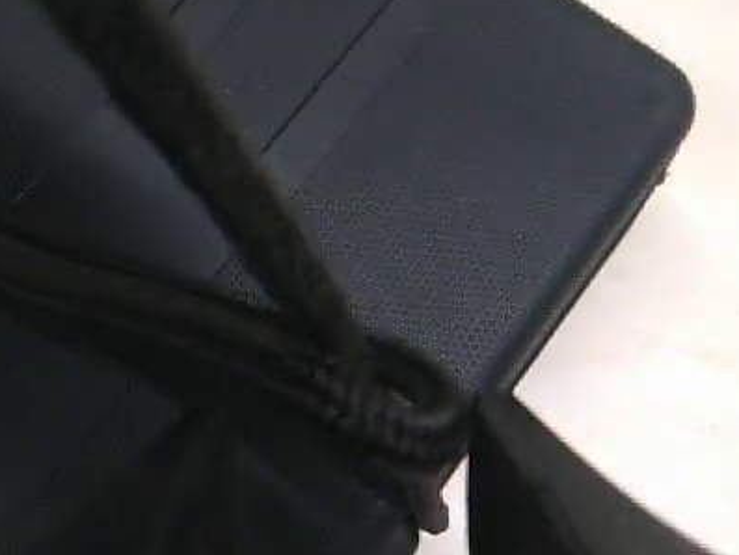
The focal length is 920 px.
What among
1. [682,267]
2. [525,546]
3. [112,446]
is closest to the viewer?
[525,546]

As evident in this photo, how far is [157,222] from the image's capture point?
7.69 inches

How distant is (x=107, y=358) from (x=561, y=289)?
0.10 metres

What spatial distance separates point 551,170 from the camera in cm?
20.5

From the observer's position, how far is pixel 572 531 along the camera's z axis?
0.08 metres

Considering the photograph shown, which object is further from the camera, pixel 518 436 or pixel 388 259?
pixel 388 259

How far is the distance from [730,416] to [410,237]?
0.12 meters

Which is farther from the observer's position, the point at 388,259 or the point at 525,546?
the point at 388,259

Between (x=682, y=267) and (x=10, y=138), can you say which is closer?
(x=10, y=138)

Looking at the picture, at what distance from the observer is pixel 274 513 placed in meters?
0.19

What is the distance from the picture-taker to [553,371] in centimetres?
26.4

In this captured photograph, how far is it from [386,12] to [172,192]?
0.07m

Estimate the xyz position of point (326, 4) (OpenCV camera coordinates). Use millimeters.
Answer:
(-10, -63, 210)

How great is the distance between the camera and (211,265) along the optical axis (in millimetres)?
194

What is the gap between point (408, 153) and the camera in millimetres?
204

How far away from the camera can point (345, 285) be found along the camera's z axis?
0.20 metres

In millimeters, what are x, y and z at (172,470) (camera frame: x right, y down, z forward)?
(-20, 20, 94)

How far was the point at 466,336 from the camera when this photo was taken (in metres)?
0.20

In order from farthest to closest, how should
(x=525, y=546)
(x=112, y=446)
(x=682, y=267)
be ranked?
1. (x=682, y=267)
2. (x=112, y=446)
3. (x=525, y=546)

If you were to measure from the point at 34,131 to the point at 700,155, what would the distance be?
0.632ft

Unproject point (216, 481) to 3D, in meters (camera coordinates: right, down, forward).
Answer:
(-0.017, 0.023, 0.105)
